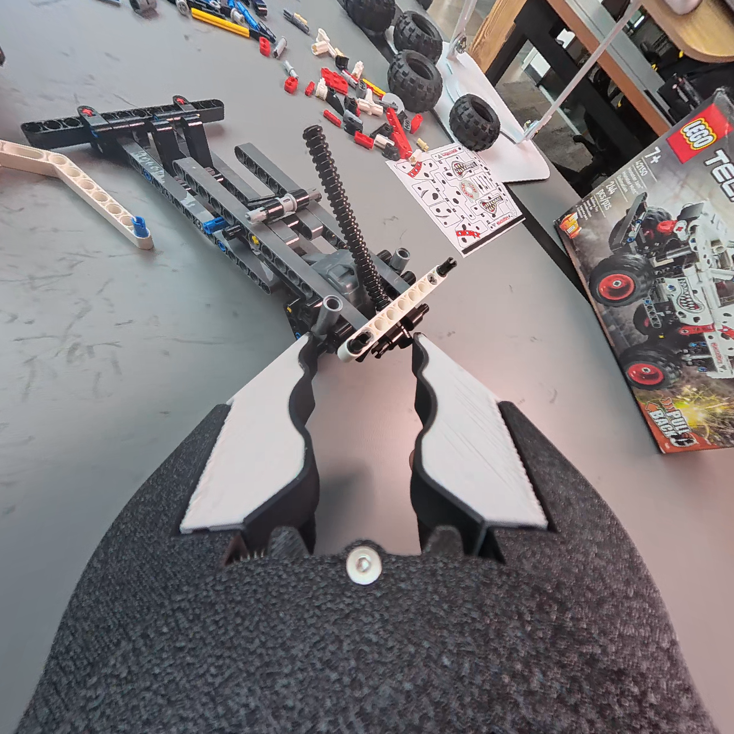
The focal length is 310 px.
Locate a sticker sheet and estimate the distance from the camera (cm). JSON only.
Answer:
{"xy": [457, 198], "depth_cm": 29.1}

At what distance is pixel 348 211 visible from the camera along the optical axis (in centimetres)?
11.9

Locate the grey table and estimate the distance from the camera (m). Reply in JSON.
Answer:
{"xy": [99, 357], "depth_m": 0.130}

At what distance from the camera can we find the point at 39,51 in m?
0.167

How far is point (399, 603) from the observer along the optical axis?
0.155ft

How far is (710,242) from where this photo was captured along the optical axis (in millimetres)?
244

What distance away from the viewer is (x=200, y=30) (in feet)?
0.740

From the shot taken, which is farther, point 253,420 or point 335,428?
point 335,428

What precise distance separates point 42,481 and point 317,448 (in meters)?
0.102

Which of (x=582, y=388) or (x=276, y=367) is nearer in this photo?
(x=276, y=367)

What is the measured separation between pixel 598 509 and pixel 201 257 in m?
0.191

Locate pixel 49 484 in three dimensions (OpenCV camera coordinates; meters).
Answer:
(-0.114, 0.042, 0.111)

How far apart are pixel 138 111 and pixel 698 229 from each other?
0.399 metres

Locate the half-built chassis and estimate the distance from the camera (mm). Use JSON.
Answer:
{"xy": [222, 198], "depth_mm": 137}

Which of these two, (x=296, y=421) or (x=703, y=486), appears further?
(x=703, y=486)

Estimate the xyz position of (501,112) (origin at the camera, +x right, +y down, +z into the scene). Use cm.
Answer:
(17.4, -32.9, 39.8)

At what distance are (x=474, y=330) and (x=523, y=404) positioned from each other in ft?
0.216

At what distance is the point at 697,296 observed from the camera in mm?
250

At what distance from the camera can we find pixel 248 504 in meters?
0.065

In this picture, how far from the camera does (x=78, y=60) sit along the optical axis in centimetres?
17.5
